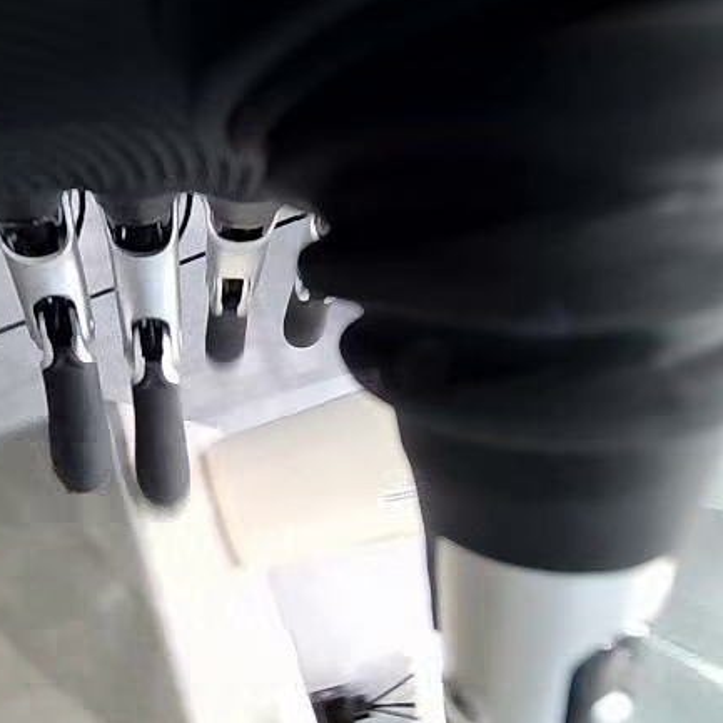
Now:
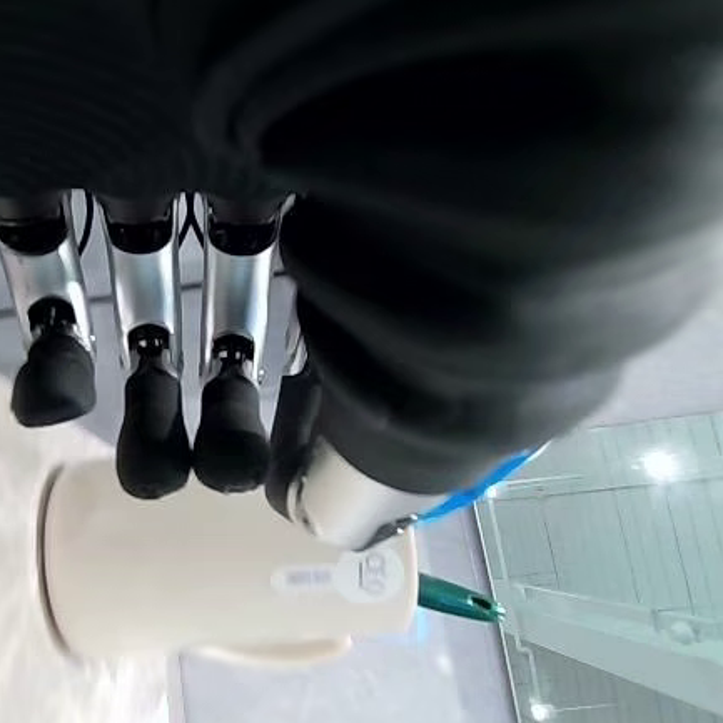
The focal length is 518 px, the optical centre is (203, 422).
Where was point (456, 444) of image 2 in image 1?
on the gripper
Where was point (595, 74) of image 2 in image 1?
on the gripper
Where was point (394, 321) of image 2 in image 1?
on the gripper
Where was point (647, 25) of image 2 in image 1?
on the gripper
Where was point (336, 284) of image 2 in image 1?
on the gripper
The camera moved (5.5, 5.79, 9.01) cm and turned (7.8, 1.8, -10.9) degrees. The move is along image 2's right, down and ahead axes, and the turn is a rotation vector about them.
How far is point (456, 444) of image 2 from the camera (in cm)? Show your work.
Same point in image 1: it moves with the camera, so can't triangulate
Depth ≈ 6.7 cm
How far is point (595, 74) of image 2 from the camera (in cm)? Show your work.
Same point in image 1: it moves with the camera, so can't triangulate
Depth ≈ 3.6 cm
